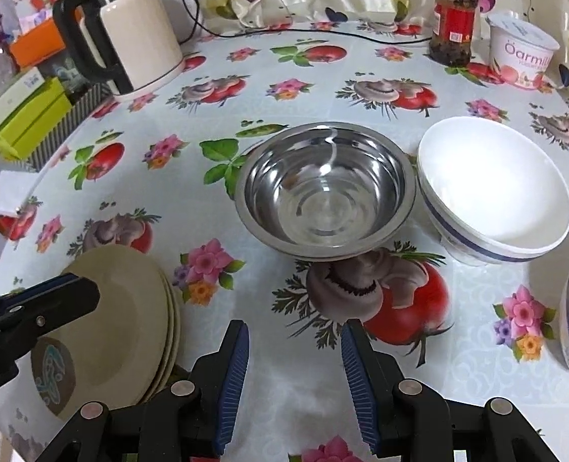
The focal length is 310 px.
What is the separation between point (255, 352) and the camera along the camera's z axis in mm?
195

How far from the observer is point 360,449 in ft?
0.485

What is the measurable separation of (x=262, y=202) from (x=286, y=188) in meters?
0.032

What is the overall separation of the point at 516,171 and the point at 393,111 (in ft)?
0.541

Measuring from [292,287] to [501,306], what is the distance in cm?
15.3

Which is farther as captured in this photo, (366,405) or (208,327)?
(208,327)

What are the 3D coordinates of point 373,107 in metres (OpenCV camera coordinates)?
(0.097, -0.138, 0.316)

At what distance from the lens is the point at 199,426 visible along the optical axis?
63 millimetres

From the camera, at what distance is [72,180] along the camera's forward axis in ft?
1.170

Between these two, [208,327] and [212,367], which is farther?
[208,327]

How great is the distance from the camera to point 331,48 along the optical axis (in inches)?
16.71

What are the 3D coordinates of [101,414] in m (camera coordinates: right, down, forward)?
(-0.047, 0.046, 0.059)

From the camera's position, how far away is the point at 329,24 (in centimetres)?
48.7

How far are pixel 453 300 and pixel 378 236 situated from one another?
0.074 meters

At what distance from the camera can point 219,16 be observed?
495 mm

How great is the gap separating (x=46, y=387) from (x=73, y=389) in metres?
0.030

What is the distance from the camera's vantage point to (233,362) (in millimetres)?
91

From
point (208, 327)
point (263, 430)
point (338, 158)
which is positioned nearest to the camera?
point (263, 430)

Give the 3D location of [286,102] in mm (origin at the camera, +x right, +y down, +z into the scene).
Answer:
(2, -151, 345)

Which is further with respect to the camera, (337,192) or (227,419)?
(337,192)

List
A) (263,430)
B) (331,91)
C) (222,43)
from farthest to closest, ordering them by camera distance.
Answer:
(222,43)
(331,91)
(263,430)

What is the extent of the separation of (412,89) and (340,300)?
0.927 ft

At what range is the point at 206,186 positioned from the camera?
28.9cm
